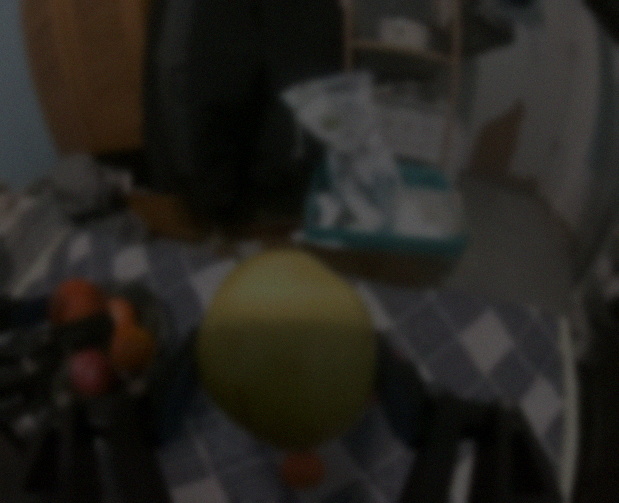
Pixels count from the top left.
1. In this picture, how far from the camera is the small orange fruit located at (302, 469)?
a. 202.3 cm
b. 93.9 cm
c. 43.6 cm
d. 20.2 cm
d.
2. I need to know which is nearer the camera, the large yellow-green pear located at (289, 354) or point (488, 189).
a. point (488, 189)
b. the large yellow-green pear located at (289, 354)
b.
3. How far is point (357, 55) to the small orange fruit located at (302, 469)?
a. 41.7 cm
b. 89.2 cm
b.
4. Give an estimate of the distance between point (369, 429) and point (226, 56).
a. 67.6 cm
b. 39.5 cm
a.
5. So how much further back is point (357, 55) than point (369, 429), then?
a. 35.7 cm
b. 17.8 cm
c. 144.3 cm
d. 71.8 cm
a.
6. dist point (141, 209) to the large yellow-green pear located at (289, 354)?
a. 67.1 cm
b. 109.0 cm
b.
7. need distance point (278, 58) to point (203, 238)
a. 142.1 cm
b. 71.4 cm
b.
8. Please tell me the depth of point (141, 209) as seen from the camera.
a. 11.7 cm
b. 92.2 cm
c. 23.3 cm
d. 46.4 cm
b.
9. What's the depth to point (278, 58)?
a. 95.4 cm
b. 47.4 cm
b.
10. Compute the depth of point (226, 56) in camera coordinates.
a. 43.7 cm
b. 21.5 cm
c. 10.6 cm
a.
